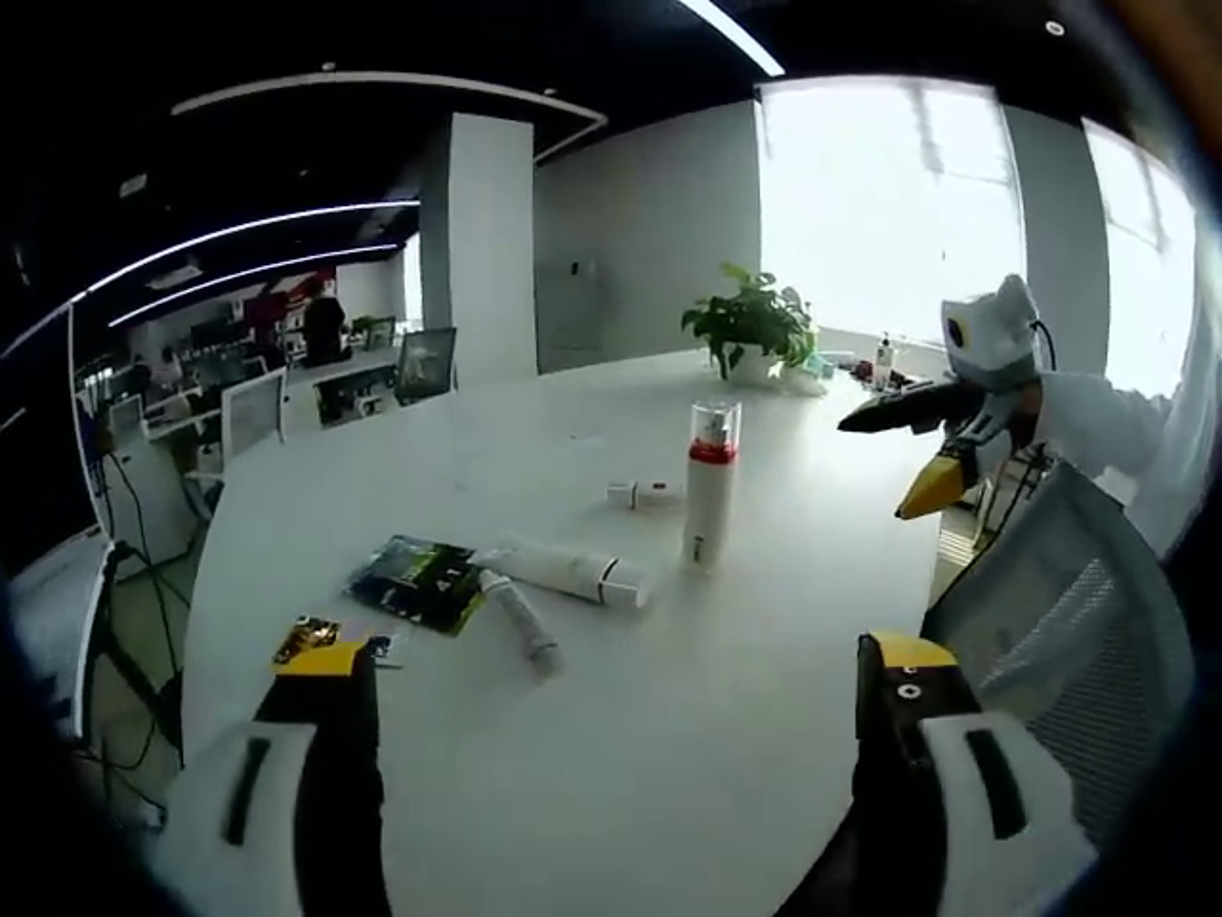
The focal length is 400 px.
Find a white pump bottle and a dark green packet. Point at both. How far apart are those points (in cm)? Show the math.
White pump bottle: at (711, 478), depth ~ 33.4 cm
Dark green packet: at (419, 579), depth ~ 35.4 cm
Difference in the image plane ~ 29.8 cm
Depth difference = 35.4 - 33.4 = 2.0 cm
Total distance = sqrt(difference in the image plane**2 + depth difference**2) = sqrt(29.8**2 + 2.0**2) = 29.9 cm
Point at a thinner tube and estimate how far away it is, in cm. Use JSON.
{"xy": [520, 616], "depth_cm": 28.8}
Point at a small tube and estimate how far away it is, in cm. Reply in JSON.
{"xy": [644, 495], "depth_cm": 48.3}
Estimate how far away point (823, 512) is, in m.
0.47
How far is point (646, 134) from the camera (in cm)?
255.3
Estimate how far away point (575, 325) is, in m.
3.73
